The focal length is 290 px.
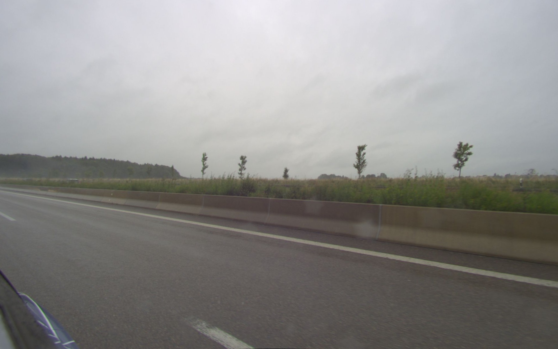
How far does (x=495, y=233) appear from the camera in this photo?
17.4 feet

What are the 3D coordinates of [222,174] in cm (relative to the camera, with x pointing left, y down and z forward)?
(220, 2, 1221)

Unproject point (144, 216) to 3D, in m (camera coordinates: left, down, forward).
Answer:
(5.21, 1.66, 11.62)

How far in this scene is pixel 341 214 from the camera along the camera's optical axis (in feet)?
24.3

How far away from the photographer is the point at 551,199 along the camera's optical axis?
5353mm

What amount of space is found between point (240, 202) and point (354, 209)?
4.20 meters

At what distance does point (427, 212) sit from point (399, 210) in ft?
1.99

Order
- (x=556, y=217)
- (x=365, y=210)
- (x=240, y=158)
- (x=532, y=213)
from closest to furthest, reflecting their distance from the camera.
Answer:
(x=556, y=217)
(x=532, y=213)
(x=365, y=210)
(x=240, y=158)

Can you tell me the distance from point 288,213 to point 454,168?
24.3 m

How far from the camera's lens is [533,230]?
16.3ft

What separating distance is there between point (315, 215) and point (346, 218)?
97 cm

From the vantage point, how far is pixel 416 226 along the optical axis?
624cm

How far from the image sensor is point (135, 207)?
14.8 metres

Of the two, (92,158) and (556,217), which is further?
(556,217)

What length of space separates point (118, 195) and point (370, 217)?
49.0 feet

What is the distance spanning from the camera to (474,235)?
18.3 feet

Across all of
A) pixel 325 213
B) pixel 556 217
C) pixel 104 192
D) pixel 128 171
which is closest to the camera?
pixel 556 217

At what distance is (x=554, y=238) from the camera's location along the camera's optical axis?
479 centimetres

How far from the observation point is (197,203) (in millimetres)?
11468

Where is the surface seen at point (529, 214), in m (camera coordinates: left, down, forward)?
(-4.43, 0.70, 5.04)

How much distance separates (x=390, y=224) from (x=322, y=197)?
7.26ft

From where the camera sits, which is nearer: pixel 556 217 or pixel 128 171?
pixel 556 217

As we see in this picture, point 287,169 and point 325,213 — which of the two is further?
point 287,169
